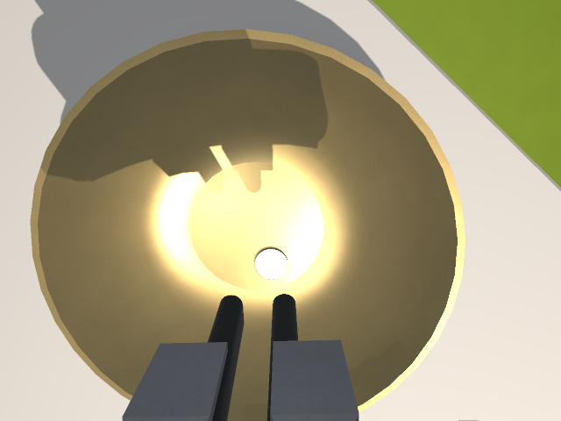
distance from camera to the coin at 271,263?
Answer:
It's roughly 0.195m from the lens.
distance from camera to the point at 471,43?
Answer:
It's roughly 0.809m from the lens.
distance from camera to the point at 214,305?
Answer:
It's roughly 0.201m from the lens.
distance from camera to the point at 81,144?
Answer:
It's roughly 0.144m from the lens.
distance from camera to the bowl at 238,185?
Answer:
It's roughly 0.186m from the lens.
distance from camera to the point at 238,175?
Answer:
It's roughly 0.185m from the lens.
